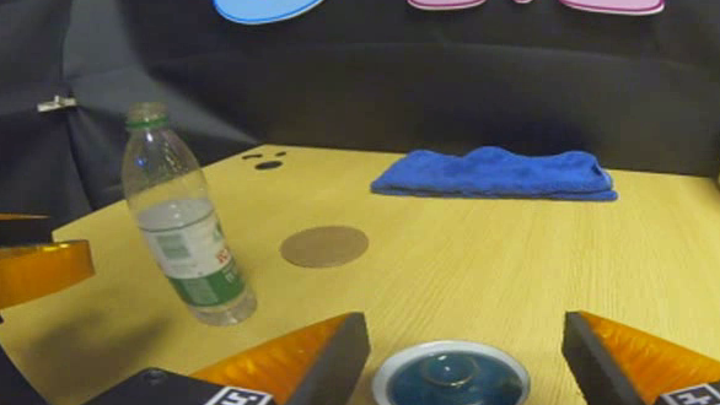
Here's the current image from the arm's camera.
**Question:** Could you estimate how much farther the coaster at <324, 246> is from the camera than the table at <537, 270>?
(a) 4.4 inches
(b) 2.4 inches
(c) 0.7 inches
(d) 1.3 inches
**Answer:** a

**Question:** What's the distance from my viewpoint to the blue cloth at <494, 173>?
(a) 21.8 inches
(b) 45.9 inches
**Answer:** a

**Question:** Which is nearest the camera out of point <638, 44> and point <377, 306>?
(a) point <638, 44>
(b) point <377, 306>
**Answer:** b

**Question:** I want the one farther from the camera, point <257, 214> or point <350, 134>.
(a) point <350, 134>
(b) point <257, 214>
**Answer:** a

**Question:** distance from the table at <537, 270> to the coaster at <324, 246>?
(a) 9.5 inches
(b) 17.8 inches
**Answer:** a

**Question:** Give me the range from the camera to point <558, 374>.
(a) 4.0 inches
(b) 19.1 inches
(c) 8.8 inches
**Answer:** c

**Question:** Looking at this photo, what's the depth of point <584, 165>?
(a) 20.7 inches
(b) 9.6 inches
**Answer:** a

